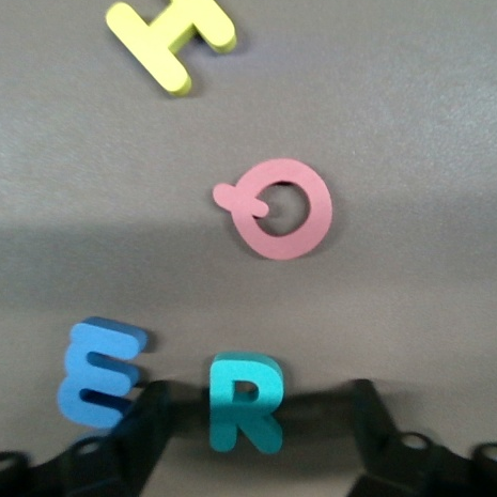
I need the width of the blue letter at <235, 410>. 2.4 cm.
